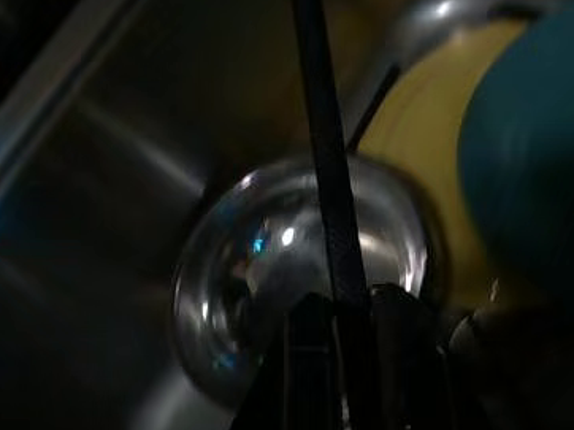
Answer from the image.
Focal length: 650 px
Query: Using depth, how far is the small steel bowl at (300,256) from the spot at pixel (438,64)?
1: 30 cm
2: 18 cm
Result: 2: 18 cm
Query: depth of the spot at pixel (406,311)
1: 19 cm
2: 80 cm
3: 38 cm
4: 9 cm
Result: 4: 9 cm
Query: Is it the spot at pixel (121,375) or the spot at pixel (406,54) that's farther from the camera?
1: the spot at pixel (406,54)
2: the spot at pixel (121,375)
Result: 1: the spot at pixel (406,54)
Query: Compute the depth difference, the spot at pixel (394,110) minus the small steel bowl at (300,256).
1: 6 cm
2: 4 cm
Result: 1: 6 cm
